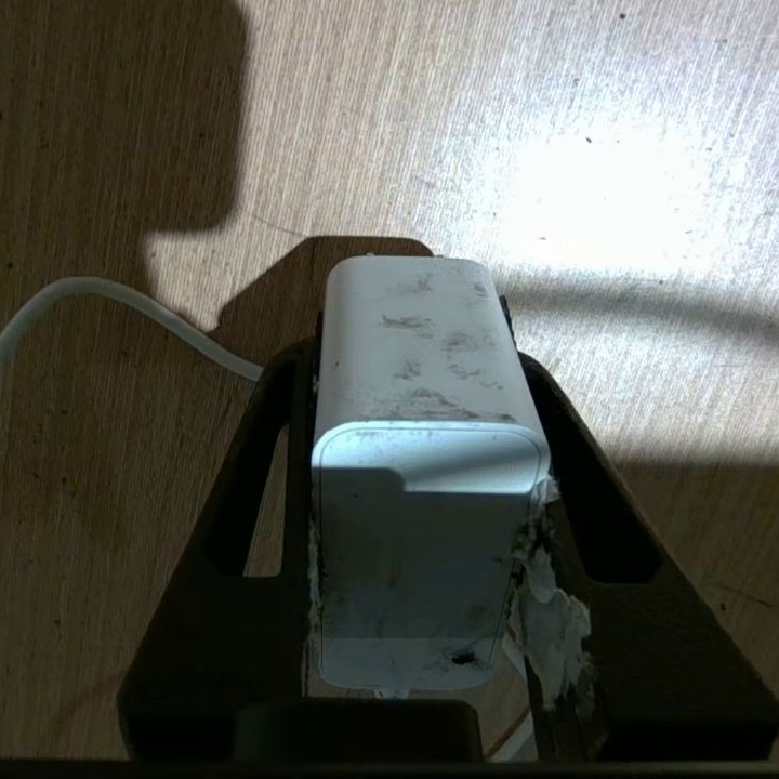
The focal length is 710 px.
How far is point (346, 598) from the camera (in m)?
0.10
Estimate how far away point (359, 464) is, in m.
0.09
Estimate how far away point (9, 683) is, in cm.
16.6
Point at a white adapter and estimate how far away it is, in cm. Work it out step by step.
Pixel: (424, 432)
Endpoints: (312, 475), (550, 473)
Apparent size = sqrt((550 - 312)^2 + (475 - 473)^2) = 238 px
True size ≈ 3.0 cm
Depth = focal length * true size / apparent size = 710 * 3.0 / 238 = 8.9 cm
